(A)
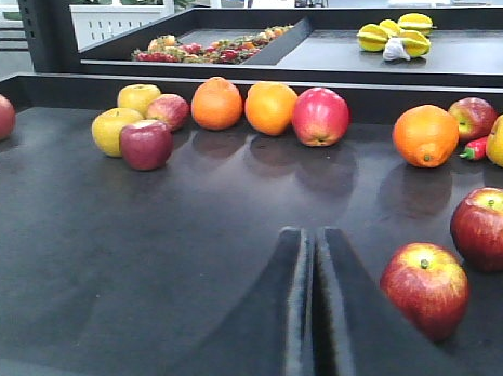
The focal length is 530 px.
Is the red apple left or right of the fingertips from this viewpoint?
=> right
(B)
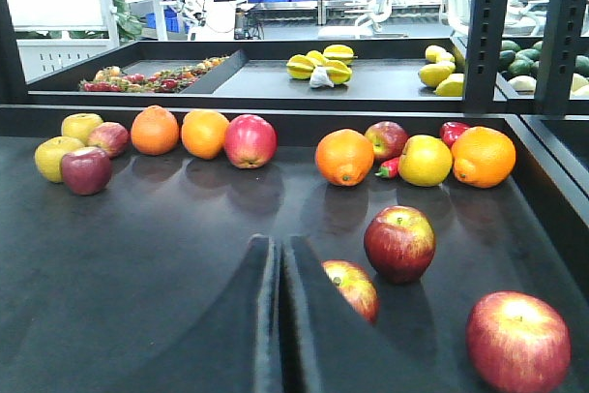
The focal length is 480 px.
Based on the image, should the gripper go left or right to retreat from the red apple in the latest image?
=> left
